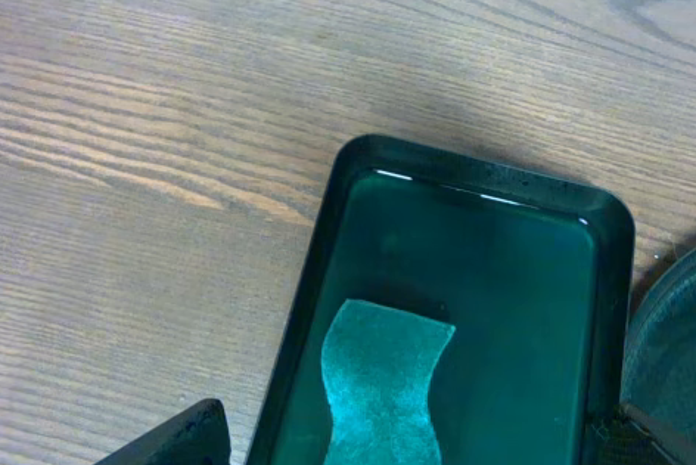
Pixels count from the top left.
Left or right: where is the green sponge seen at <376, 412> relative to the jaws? left
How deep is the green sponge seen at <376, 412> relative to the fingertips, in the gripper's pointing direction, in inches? 4.9 in
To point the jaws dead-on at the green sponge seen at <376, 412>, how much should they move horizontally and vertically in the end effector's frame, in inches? 0.8 in to the left / 4.6 in down
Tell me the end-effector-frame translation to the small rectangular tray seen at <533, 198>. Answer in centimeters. 7.8 cm to the right / 3.5 cm down / 23.8 cm forward
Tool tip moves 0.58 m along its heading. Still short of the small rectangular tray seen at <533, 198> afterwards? no
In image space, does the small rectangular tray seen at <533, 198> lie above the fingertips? yes
